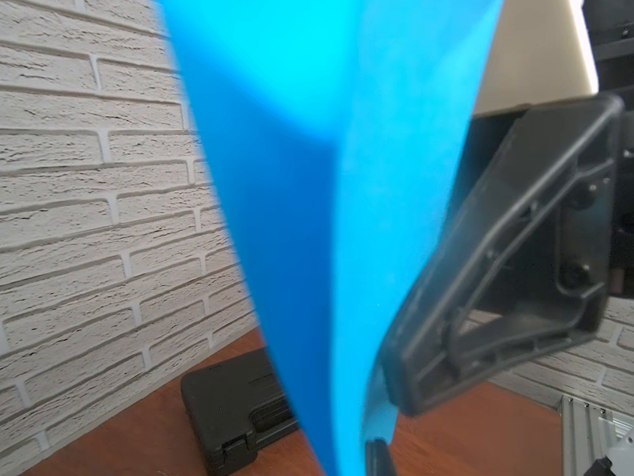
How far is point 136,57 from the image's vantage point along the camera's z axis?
0.593 meters

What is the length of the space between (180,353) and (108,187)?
34.3cm

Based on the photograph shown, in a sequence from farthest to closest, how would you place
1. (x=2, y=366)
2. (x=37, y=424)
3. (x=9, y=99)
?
1. (x=37, y=424)
2. (x=2, y=366)
3. (x=9, y=99)

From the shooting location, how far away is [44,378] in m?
0.578

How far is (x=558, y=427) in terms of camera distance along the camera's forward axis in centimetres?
55.0

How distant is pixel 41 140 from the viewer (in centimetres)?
52.6

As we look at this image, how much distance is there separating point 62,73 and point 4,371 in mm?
407

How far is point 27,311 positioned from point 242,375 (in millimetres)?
320

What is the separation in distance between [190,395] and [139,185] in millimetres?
343

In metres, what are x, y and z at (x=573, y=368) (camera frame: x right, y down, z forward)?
(0.526, 0.250, 0.588)

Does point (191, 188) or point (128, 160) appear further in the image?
point (191, 188)

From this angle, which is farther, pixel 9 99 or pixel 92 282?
pixel 92 282

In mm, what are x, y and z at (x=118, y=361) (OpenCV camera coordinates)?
(-354, 215, 652)

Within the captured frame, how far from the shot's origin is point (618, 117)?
8.2 centimetres

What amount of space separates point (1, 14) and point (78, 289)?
0.345m

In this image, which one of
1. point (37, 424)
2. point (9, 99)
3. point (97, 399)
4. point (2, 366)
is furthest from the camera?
point (97, 399)

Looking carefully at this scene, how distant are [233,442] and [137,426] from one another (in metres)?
0.195

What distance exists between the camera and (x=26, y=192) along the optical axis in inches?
20.60

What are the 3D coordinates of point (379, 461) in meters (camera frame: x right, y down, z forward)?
(0.016, 0.052, 0.077)

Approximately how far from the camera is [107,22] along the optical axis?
55.8 cm

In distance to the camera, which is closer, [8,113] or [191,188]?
[8,113]

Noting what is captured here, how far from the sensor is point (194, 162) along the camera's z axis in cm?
69.3

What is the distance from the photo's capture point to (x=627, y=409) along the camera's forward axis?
546mm
